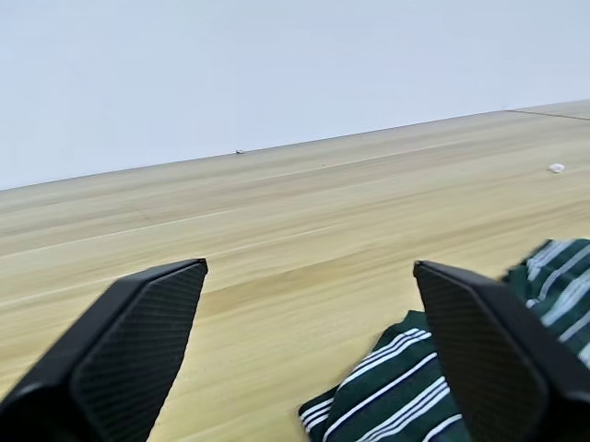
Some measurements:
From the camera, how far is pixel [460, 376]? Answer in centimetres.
6.9 centimetres, roughly.
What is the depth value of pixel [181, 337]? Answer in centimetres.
The camera is 8.2 centimetres from pixel [181, 337].
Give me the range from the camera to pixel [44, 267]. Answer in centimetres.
Around 33.5 centimetres.
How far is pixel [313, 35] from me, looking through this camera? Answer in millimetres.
The camera is 605 millimetres from pixel [313, 35].
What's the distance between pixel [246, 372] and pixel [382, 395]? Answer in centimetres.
About 9.3 centimetres.
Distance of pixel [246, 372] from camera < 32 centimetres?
Yes.
